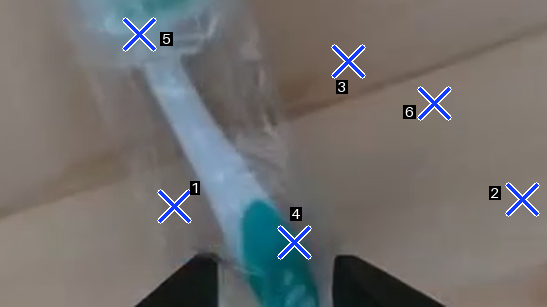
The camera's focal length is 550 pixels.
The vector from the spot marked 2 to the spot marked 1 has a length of 72 millimeters.
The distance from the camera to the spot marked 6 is 108 millimeters.
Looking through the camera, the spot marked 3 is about 105 millimeters away.
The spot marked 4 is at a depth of 116 millimeters.
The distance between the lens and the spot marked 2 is 116 millimeters.
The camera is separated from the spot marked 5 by 103 millimeters.
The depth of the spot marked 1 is 116 millimeters.
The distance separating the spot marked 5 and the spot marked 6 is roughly 58 millimeters.
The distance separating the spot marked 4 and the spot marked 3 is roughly 39 millimeters.
